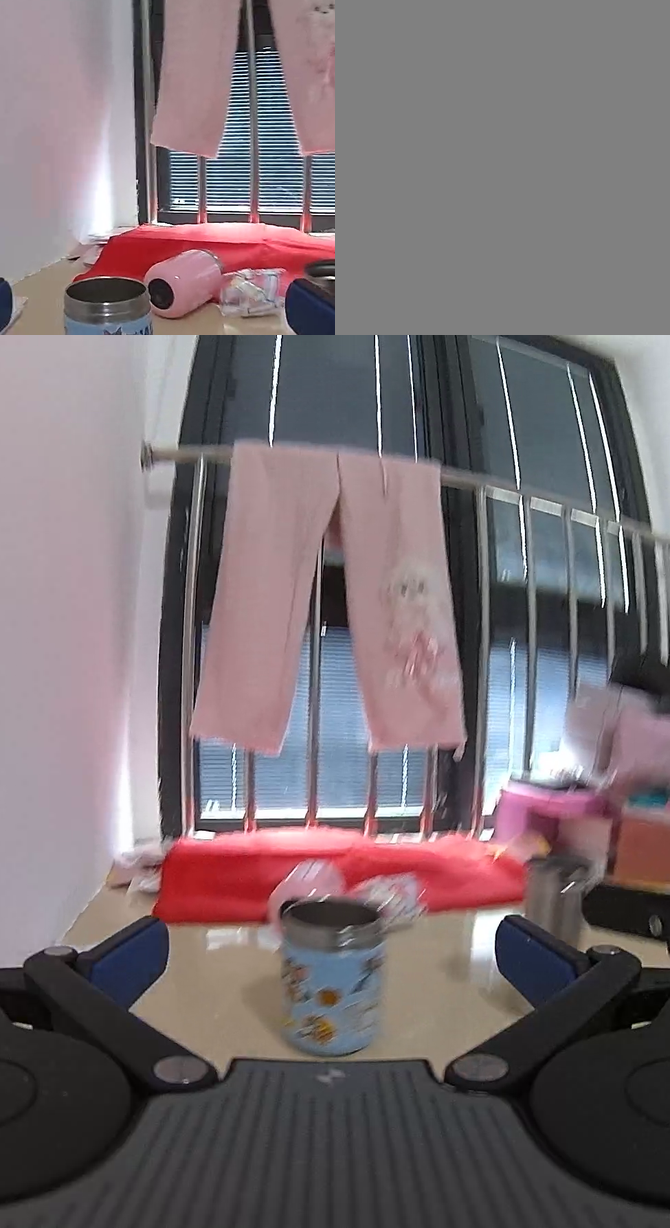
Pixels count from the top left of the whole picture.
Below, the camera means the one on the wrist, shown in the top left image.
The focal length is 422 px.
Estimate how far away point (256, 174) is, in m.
1.00
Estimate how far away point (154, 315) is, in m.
0.59
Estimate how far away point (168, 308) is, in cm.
56.4
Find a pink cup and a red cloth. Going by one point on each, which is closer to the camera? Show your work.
Pink cup: pixel (186, 283), depth ≈ 56.7 cm
Red cloth: pixel (262, 249), depth ≈ 77.8 cm
Compare the depths: 56.7 < 77.8
Closer: pink cup
